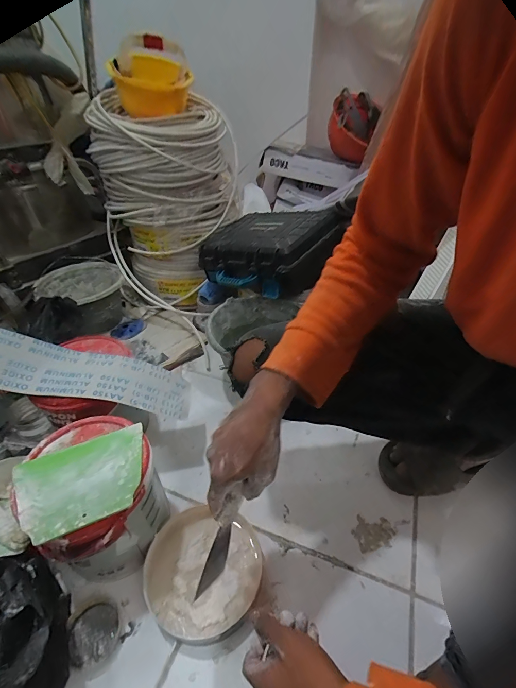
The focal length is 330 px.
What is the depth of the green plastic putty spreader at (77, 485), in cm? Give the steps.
Edges: (16, 508), (142, 455)
True size ≈ 18.3 cm
Size in the image = √((142 - 16)² + (508 - 455)²) = 137 px
Distance from the camera = focal length × true size / size in the image = 330 × 18.3 / 137 = 44.1 cm
